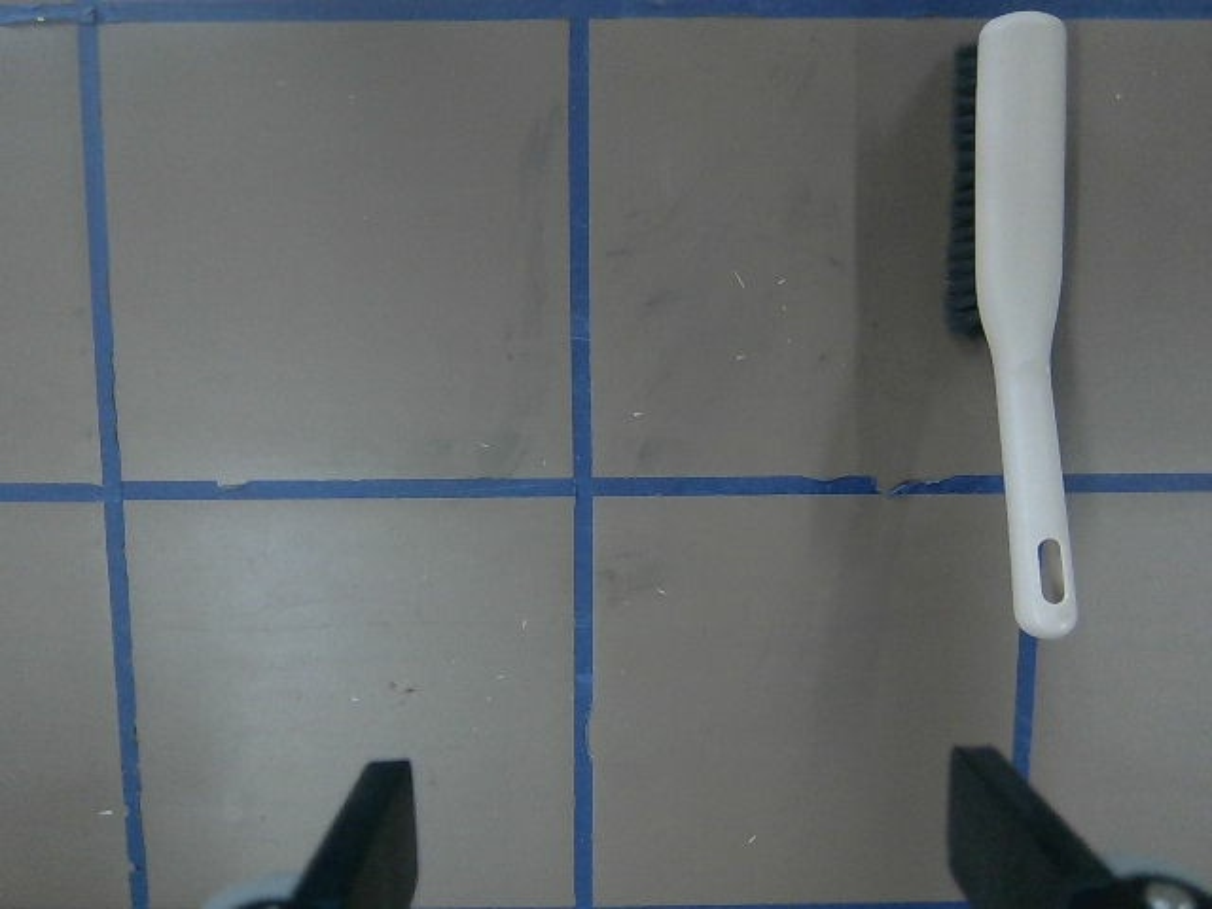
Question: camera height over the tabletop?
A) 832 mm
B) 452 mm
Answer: B

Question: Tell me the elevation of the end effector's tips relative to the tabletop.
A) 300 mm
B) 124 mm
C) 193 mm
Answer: A

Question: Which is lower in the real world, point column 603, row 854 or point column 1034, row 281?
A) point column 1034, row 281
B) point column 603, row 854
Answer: B

